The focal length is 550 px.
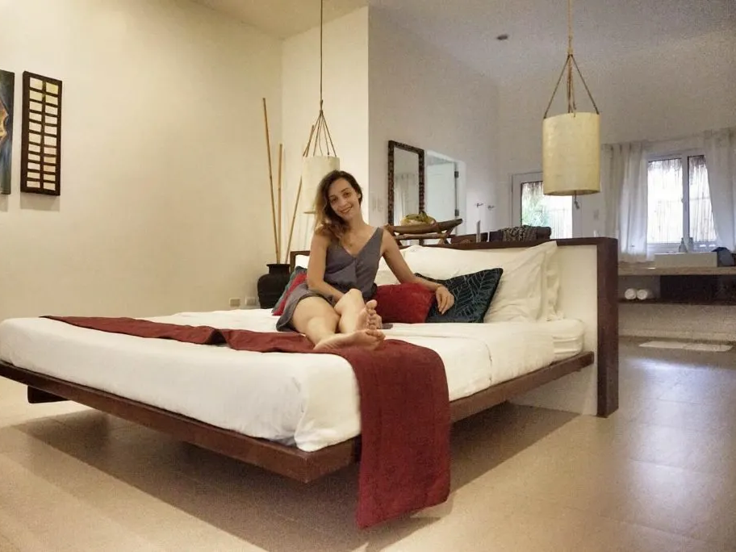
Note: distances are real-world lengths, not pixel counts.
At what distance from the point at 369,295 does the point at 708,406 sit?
75.8 inches

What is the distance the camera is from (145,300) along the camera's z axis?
460cm

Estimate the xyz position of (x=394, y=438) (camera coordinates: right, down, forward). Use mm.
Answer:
(67, 420, 1417)

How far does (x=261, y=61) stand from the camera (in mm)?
5644

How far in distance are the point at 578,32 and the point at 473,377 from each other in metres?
5.41

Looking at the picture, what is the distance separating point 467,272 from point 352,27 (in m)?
3.44

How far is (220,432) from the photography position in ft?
4.60

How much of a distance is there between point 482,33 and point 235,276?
3708mm

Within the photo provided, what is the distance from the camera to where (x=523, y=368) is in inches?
87.1

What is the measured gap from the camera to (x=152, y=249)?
4667 mm

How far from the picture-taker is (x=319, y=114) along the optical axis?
18.0ft

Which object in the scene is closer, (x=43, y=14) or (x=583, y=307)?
(x=583, y=307)

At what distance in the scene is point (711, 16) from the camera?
5.63 meters

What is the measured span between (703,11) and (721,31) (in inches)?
25.0

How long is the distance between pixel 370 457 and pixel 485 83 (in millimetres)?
6808

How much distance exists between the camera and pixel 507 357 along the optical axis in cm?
210

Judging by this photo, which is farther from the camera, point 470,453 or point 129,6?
point 129,6

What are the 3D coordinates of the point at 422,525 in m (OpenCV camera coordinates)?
(0.15, 0.68, 1.49)

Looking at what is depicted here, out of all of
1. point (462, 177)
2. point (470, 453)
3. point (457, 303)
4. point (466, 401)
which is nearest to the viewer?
point (466, 401)

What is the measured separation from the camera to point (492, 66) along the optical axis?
6955mm

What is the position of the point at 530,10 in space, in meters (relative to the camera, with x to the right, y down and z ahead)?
(1.60, -2.62, 5.45)

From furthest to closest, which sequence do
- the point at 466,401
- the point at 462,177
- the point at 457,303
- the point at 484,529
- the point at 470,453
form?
1. the point at 462,177
2. the point at 457,303
3. the point at 470,453
4. the point at 466,401
5. the point at 484,529

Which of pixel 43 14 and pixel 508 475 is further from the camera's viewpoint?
pixel 43 14
